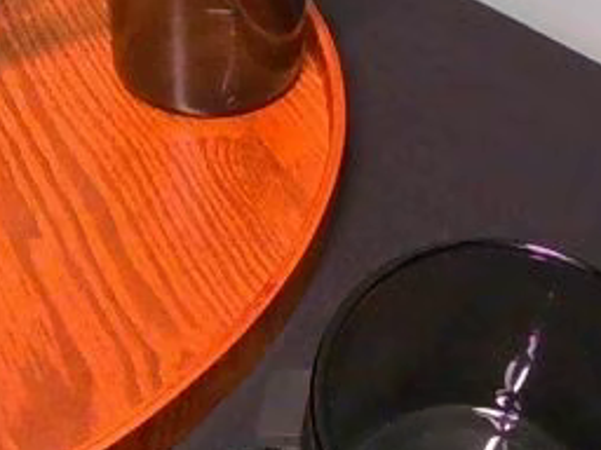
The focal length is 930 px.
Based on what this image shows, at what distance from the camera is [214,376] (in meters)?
0.243

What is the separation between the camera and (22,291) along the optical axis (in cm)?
26.8

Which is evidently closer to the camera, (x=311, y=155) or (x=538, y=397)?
(x=538, y=397)

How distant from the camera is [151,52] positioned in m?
0.308

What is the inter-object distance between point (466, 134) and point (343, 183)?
2.10 inches

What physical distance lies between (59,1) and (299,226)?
0.478 ft

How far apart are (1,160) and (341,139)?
104 mm

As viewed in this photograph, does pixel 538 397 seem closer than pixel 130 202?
Yes

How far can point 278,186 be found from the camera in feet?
0.988

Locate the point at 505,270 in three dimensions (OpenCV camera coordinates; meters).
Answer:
(0.041, 0.009, 0.185)

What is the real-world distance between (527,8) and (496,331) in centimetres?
23.9

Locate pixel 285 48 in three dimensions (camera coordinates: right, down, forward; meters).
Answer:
(-0.005, -0.060, 0.315)

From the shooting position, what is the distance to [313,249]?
0.277 metres

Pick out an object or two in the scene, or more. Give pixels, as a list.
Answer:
- dark smoky glass (498, 355)

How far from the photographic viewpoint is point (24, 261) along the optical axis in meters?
0.275

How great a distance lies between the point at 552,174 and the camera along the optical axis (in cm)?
31.9

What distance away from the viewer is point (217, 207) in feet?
0.962
